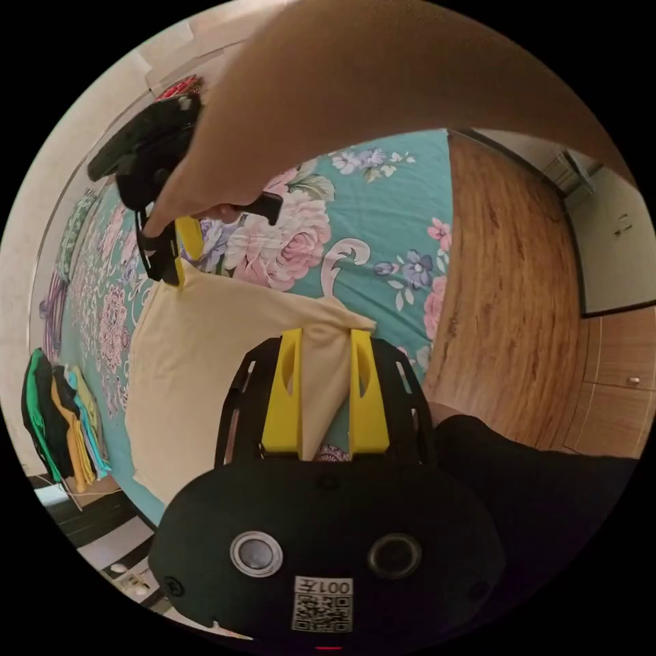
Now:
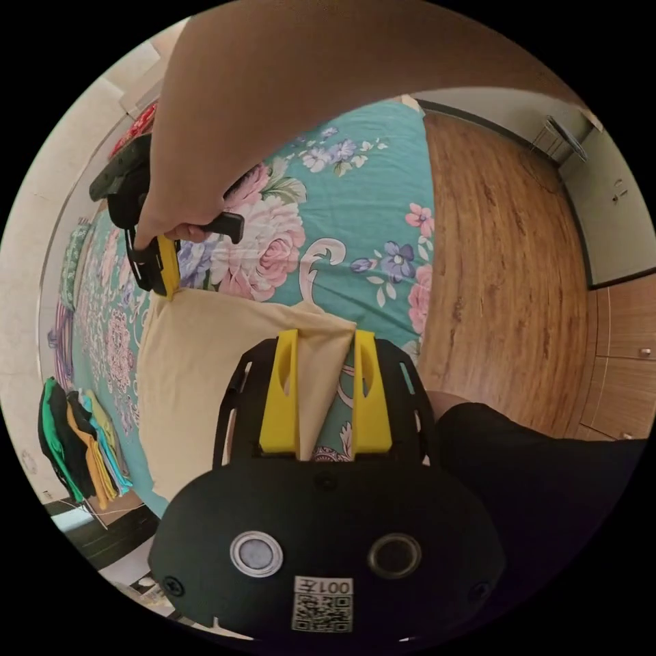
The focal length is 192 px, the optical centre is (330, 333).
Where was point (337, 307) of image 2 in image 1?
[357, 306]
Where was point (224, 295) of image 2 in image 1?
[239, 281]
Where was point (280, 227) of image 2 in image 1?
[306, 222]
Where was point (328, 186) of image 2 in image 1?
[356, 190]
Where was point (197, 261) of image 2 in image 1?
[212, 244]
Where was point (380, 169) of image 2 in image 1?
[406, 180]
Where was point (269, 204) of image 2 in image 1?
[296, 198]
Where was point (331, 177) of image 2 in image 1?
[360, 181]
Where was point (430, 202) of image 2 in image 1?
[450, 219]
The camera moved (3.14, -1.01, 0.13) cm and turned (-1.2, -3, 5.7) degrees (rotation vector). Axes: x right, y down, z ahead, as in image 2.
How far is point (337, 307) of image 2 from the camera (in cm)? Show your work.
In image 1: (357, 306)
Lens distortion: small
With the camera's turn undone = (357, 306) rotated by (1.2, 3, -5.7) degrees = (364, 299)
Disparity in x = 364 - 337 = 27 px
Pixels from centre = 364 - 330 = 34 px
Depth = (focal length × move right - pixels from centre × move ahead) / disparity = (192 × 3.14 - 34 × 0.13) / 27 = (602.88 - 4.42) / 27 = 598.46 / 27 = 22.2 cm
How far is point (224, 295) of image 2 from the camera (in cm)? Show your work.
In image 1: (239, 281)
Lens distortion: too large to triangulate
Depth ≈ 24.4 cm
